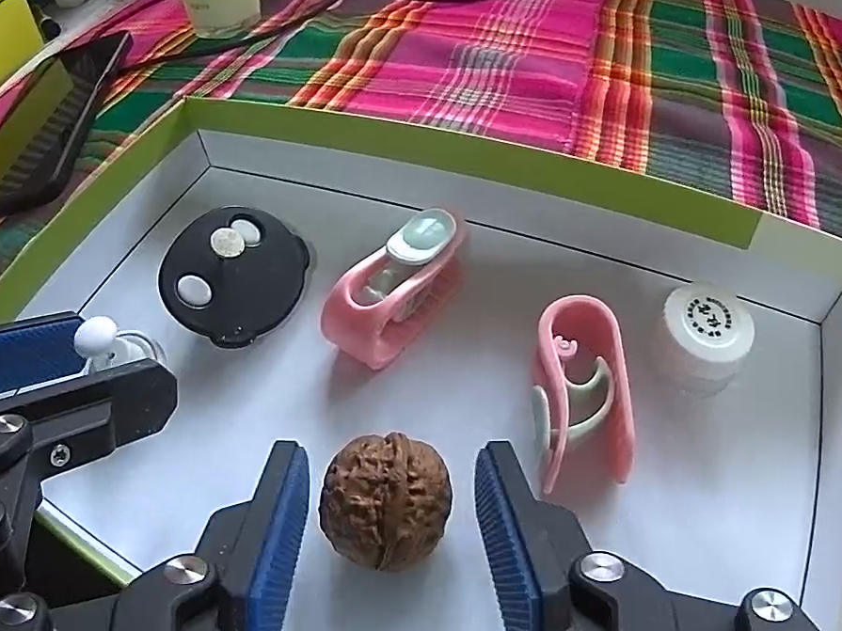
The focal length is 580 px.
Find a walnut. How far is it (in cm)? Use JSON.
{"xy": [388, 491], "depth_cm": 11.4}
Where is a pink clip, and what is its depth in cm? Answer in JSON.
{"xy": [576, 322], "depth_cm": 14.3}
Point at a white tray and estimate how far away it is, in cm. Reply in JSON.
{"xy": [764, 482], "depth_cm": 12.3}
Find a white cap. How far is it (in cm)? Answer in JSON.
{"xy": [706, 330], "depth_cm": 13.1}
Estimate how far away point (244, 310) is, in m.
0.163
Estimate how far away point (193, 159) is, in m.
0.217
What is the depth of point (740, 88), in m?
0.237
